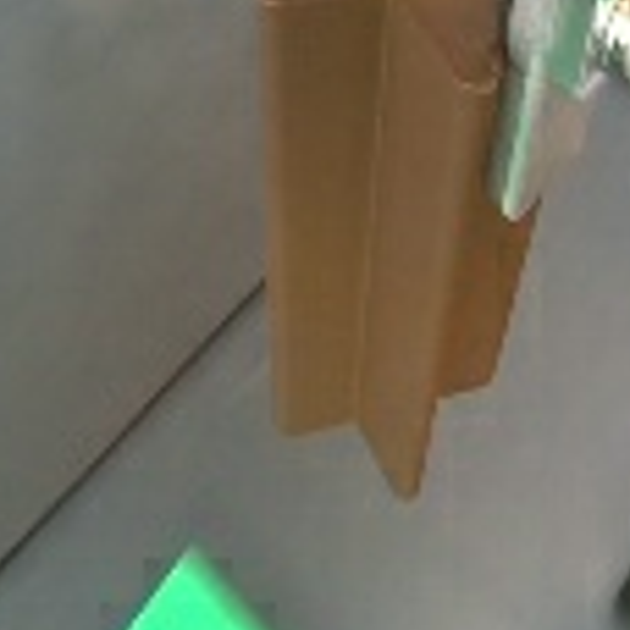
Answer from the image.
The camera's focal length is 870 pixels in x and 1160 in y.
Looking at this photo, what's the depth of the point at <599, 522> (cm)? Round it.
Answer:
41
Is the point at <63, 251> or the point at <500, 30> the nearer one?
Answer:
point at <500, 30>
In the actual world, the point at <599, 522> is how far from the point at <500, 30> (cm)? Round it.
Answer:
33
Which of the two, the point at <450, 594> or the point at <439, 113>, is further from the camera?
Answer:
point at <450, 594>
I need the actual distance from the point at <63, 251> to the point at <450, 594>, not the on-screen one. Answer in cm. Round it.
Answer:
21
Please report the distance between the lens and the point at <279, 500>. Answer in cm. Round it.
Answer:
42
